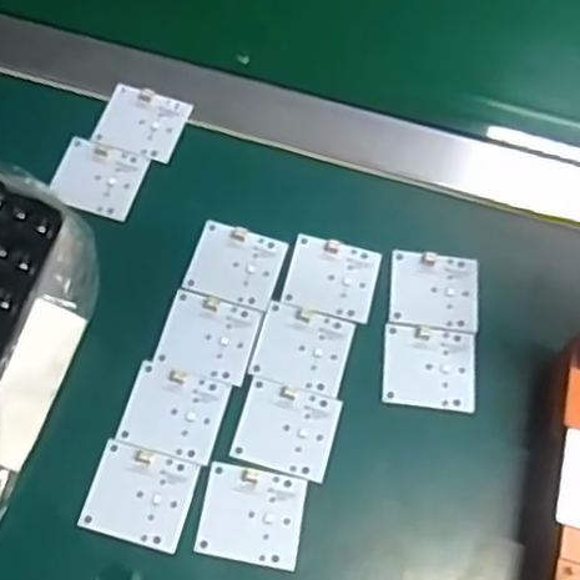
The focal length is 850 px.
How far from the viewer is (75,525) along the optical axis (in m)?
0.39

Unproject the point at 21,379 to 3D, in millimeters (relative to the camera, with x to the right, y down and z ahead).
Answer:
(-126, 42, 394)

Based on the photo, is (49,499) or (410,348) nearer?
(49,499)

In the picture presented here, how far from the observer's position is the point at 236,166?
491mm

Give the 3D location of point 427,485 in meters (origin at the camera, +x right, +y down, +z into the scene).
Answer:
(0.067, 0.097, 0.422)

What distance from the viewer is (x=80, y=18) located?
71.6 cm

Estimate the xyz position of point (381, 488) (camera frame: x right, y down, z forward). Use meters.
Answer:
(0.044, 0.098, 0.418)

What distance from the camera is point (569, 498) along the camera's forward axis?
15.19 inches

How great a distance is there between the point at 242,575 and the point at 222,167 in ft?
0.74

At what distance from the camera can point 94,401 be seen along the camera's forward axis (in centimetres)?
41.7

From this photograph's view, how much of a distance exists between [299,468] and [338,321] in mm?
82

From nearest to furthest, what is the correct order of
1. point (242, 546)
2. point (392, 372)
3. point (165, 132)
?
point (242, 546)
point (392, 372)
point (165, 132)

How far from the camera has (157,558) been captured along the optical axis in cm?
39.0

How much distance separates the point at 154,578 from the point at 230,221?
0.636ft

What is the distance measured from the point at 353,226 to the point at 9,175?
0.618 feet

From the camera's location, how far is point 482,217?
0.50m

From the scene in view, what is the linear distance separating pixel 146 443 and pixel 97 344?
0.06 metres

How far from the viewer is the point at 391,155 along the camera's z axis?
51.0cm

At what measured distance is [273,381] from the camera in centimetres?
43.3

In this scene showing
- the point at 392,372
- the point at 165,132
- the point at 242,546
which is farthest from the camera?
the point at 165,132

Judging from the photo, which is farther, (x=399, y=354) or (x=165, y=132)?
(x=165, y=132)

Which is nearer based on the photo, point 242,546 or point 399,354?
point 242,546

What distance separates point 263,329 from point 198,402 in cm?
5.2
